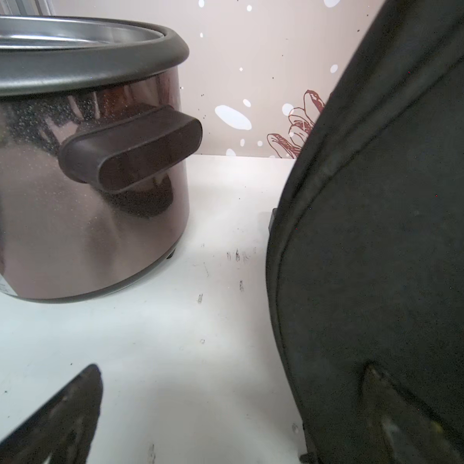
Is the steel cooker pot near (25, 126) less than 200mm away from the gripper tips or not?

Yes

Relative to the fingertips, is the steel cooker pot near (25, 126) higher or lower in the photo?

Higher

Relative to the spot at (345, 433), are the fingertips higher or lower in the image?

Higher

